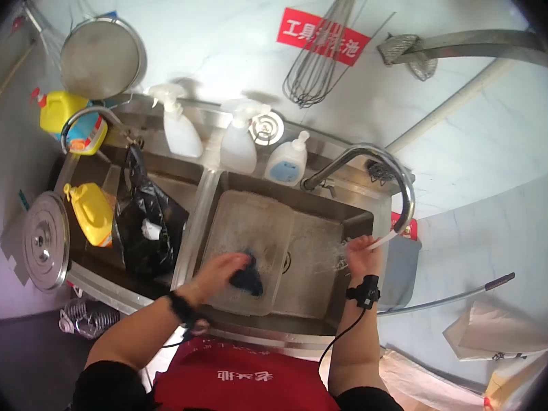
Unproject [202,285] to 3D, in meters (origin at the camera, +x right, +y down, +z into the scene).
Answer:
(-0.127, 0.143, 0.342)

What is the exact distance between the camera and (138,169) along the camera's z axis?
53.3 centimetres

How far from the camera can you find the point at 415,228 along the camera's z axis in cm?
100.9

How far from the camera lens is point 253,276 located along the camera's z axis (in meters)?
0.702

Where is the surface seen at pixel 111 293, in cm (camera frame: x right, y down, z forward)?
(-45.7, 24.9, 42.7)

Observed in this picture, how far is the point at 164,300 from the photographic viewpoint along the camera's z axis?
1.007 ft

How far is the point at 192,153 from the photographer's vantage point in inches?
22.38

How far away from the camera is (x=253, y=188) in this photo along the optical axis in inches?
29.28

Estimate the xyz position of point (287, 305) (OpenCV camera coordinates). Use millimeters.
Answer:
(54, 390, 756)

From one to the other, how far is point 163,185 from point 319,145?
2.184 feet

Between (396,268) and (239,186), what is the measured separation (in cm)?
83.4

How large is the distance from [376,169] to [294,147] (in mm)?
254

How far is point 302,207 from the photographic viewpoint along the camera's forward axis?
794mm

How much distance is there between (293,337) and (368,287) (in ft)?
0.899

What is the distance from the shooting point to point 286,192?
76.2 cm

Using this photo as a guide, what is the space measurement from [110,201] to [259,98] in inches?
22.93

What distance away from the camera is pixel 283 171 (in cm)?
52.3

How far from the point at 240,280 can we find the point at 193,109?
571 mm
